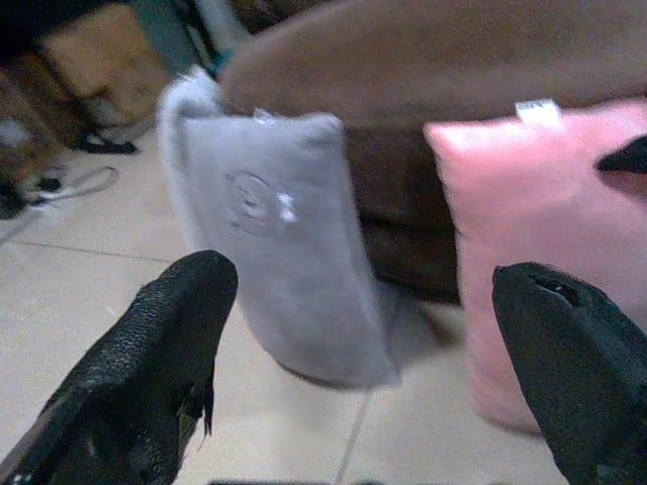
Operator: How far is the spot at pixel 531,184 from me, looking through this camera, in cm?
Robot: Approximately 34.4 cm
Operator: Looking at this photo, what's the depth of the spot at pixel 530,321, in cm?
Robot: Approximately 8.4 cm
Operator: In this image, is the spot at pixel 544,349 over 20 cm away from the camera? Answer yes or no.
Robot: No
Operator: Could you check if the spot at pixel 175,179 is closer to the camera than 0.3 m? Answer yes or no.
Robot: No
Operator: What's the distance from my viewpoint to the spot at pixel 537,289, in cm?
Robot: Approximately 8.1 cm
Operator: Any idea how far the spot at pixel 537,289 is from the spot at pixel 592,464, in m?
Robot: Approximately 0.031 m
